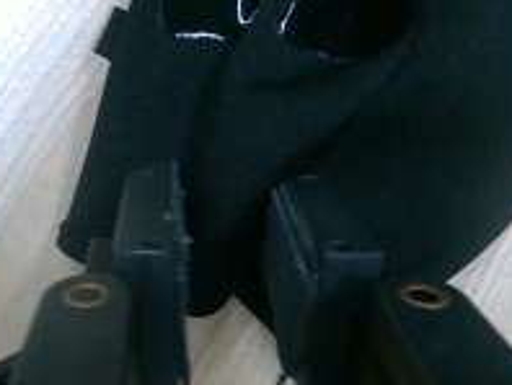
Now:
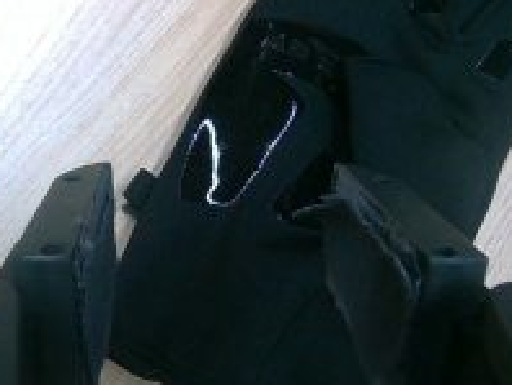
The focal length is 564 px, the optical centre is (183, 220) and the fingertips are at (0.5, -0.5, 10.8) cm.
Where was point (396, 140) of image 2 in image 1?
out of view
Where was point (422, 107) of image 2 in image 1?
out of view
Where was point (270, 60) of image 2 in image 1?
out of view
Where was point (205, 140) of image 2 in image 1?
out of view
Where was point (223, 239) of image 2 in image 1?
[213, 85]
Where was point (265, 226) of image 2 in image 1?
[268, 60]
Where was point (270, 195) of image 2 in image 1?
[284, 14]
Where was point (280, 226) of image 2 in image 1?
[288, 58]
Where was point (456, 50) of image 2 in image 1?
out of view
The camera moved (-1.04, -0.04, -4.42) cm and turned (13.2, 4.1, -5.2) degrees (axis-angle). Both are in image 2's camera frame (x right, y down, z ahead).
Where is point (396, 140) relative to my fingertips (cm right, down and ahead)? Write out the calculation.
Same point in image 1: out of view, so can't triangulate
Depth by eye ≈ 16.9 cm
Right of the camera = (x − centre x) × depth ÷ focal length = (396 − 183) × 16.9 ÷ 564 = 6.4 cm
Down from the camera = (y − centre y) × depth ÷ focal length = (140 − 220) × 16.9 ÷ 564 = -2.4 cm
From the fingertips = (right, down, depth) − fingertips = (6.4, -2.4, 16.9) − (0.5, -0.5, 10.8) = (5.9, -1.9, 6.1) cm
Between the fingers? no
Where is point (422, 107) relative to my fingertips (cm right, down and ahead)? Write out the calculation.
Same point in image 1: out of view, so can't triangulate
Depth by eye ≈ 17.4 cm
Right of the camera = (x − centre x) × depth ÷ focal length = (422 − 183) × 17.4 ÷ 564 = 7.4 cm
Down from the camera = (y − centre y) × depth ÷ focal length = (107 − 220) × 17.4 ÷ 564 = -3.5 cm
From the fingertips = (right, down, depth) − fingertips = (7.4, -3.5, 17.4) − (0.5, -0.5, 10.8) = (6.9, -3.0, 6.6) cm
Between the fingers? no
